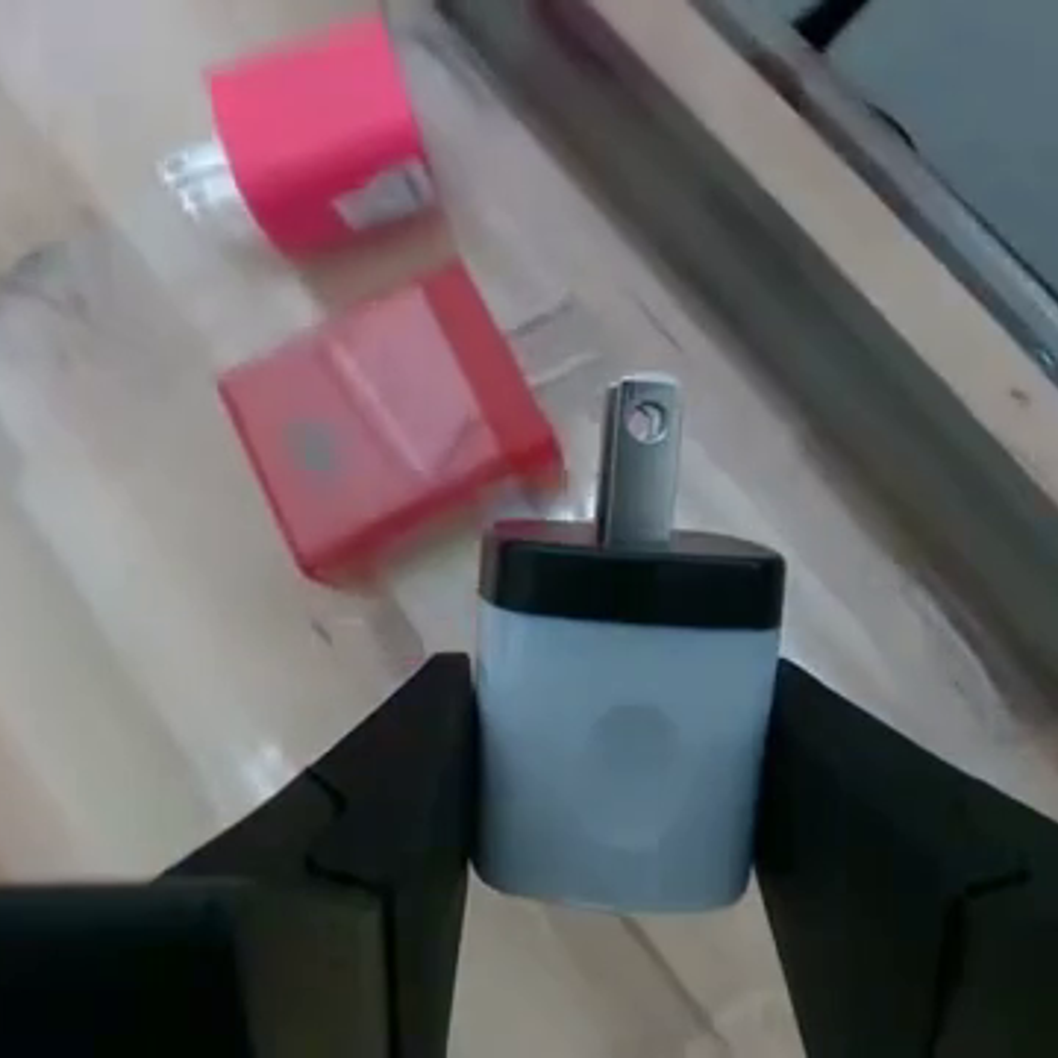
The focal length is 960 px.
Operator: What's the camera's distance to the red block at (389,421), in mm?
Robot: Looks like 183 mm.
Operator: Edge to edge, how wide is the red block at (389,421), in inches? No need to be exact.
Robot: Just about 2 in.
